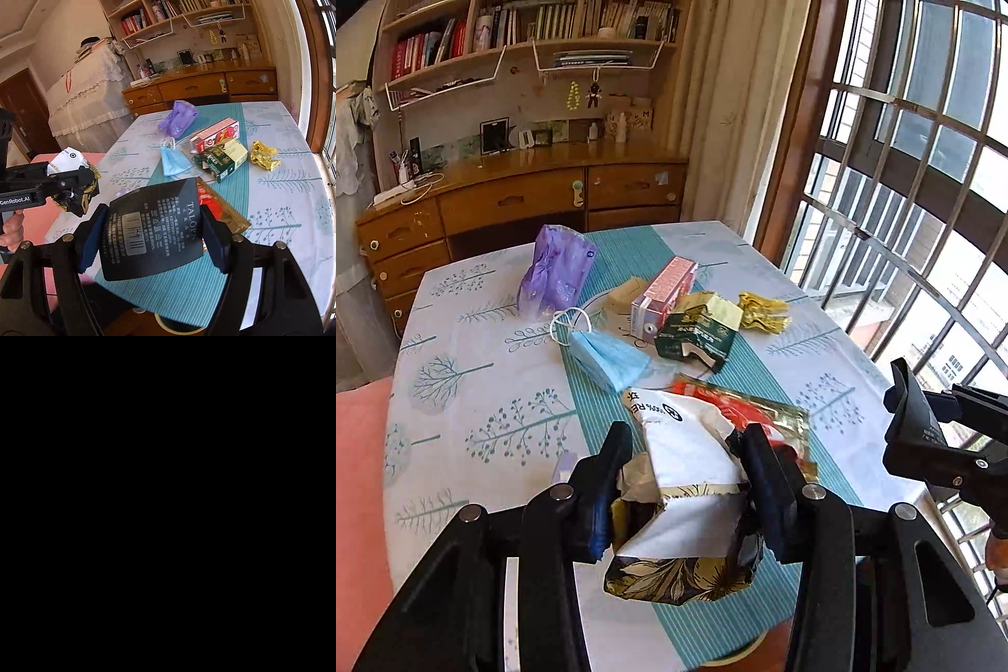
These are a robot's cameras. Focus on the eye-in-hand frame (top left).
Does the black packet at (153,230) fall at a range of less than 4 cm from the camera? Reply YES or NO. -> NO
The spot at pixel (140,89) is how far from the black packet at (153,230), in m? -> I get 1.258 m.
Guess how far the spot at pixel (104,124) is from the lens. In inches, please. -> About 56.5 in from the camera.
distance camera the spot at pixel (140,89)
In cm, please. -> 114.5 cm.
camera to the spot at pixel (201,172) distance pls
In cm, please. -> Approximately 35.5 cm.
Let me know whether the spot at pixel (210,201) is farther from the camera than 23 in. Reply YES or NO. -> NO
